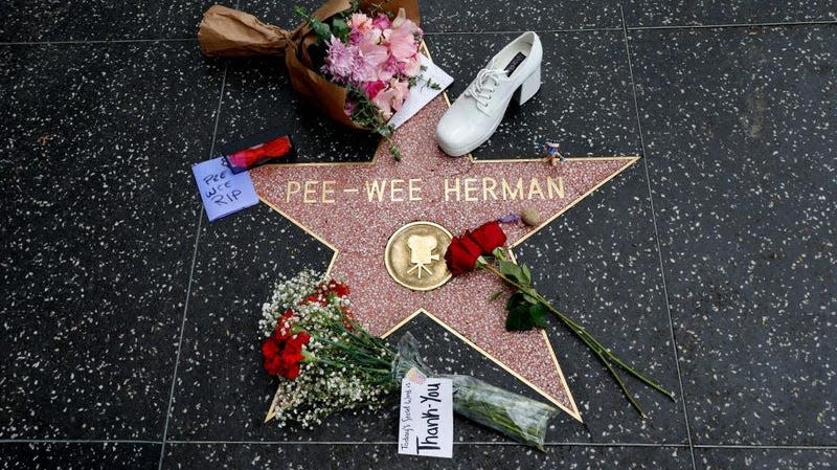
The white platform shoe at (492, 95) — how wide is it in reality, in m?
Looks like 0.083 m.

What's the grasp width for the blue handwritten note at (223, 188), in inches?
About 4.6 in.

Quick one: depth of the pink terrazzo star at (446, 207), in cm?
Estimated at 175.6 cm.

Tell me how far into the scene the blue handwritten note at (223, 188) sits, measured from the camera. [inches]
Somewhere near 71.2 in.

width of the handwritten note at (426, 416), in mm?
Approximately 95 mm.

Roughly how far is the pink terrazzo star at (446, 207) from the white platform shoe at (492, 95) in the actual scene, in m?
Roughly 0.236 m.

